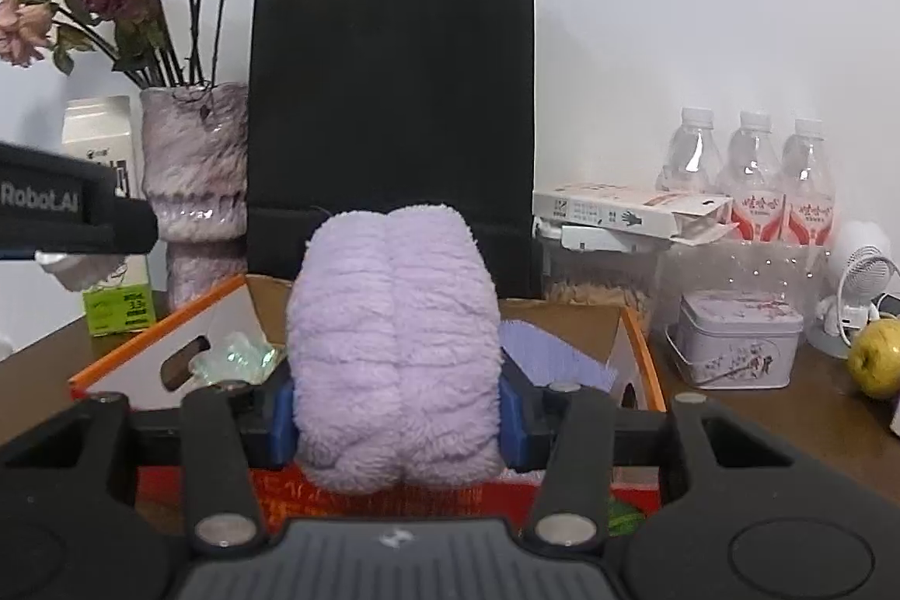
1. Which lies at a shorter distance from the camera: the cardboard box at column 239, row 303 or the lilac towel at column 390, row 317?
The lilac towel.
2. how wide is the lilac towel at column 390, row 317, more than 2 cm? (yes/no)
Yes.
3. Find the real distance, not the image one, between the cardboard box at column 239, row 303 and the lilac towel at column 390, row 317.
15.4 in.
